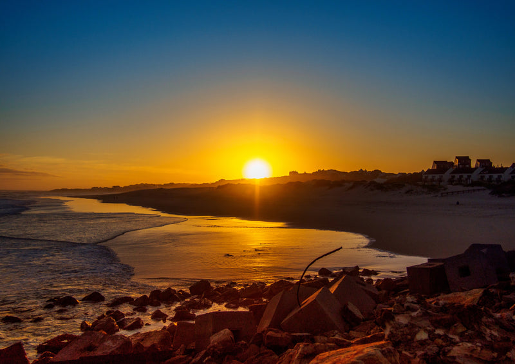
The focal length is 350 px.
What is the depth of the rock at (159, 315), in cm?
570.3
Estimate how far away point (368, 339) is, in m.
3.418
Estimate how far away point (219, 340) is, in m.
4.062
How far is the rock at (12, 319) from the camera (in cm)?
571.5
